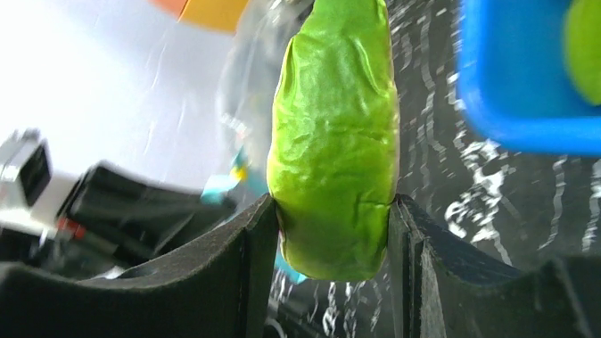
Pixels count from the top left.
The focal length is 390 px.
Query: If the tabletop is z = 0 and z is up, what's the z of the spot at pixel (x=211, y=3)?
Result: 0.149 m
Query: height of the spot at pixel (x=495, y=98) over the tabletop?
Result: 0.117 m
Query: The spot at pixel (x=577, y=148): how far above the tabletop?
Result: 0.125 m
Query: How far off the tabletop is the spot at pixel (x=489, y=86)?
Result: 0.119 m
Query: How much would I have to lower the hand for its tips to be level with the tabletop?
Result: 0.239 m
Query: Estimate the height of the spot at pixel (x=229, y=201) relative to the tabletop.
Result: 0.188 m
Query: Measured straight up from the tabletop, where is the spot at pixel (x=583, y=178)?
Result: 0.000 m
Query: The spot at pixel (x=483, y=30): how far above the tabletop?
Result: 0.123 m
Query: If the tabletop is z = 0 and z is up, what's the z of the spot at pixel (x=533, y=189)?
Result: 0.000 m
